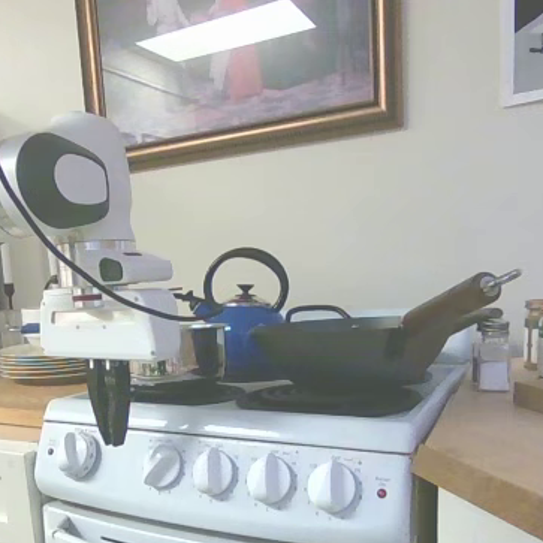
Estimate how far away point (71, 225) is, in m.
0.554
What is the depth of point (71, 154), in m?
0.538
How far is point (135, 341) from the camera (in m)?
0.605
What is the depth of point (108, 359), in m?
0.646
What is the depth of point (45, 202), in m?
0.524
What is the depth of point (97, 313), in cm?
64.0
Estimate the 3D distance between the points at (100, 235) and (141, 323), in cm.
10.2
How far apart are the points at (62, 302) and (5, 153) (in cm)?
19.1
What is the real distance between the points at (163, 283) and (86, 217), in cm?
10.6
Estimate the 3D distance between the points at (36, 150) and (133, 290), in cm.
15.3
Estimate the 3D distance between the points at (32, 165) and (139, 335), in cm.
18.6
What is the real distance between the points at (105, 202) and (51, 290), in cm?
17.1
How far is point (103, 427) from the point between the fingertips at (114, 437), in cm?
1.8
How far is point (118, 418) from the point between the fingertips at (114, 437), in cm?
2.8
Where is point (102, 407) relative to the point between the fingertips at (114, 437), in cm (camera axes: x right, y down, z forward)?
-1.1, -3.5, -1.1
